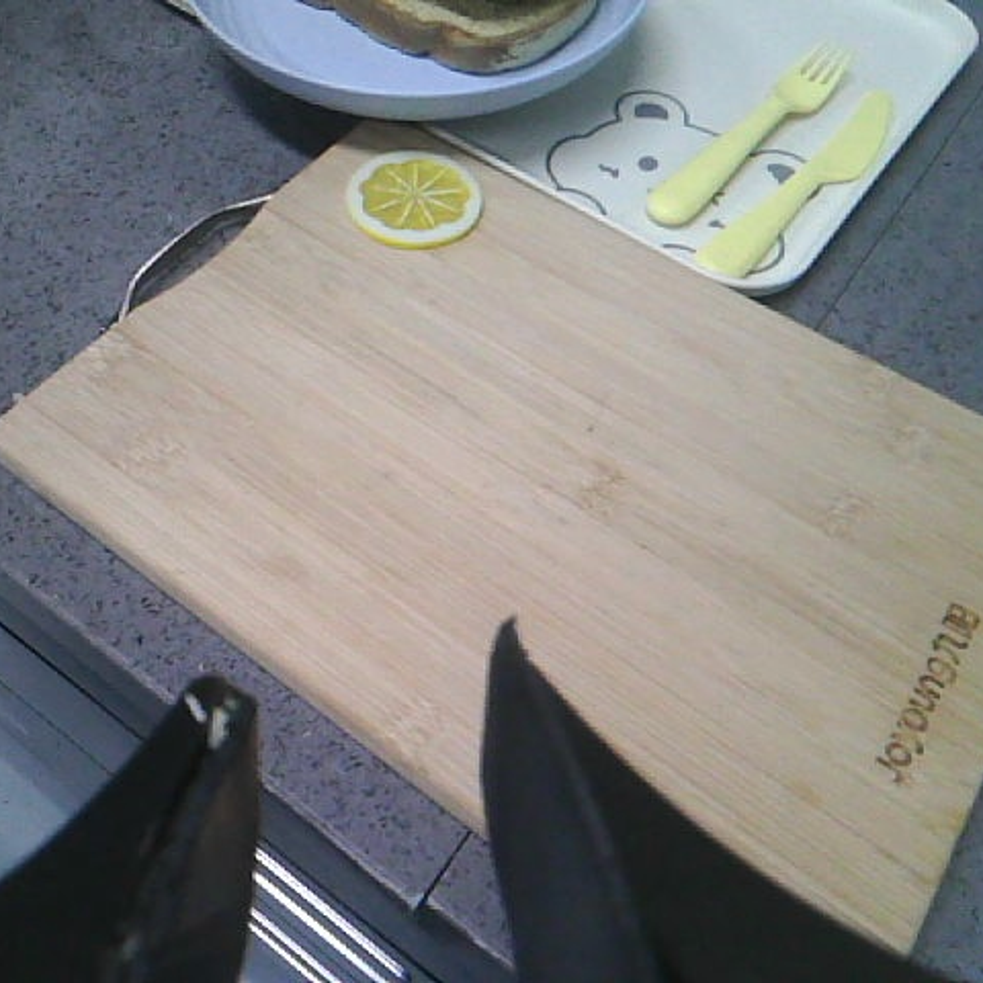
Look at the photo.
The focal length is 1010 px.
Operator check: the lemon left or right of TCP? Format: JSON
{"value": "right"}

Need depth of the plate located at (295, 46) from the camera. In centimeters, please. Format: JSON
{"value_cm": 49.0}

Starting from the current fingertip position, how should the arm move in the gripper frame to reach the sandwich in centimeters? Format: JSON Count right and down and forward as positive.
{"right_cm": 4.9, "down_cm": -9.3, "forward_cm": 40.2}

Please tell me how far I should go up or down in the tool frame to center on the plate located at (295, 46). In centimeters, please. Format: JSON Positive means down.
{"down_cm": -9.0}

does the gripper's pointing line pass within 2.2cm of the wooden cutting board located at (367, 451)
Format: JSON
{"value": false}

left shift needed to align gripper with the plate located at (295, 46)? Format: JSON
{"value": true}

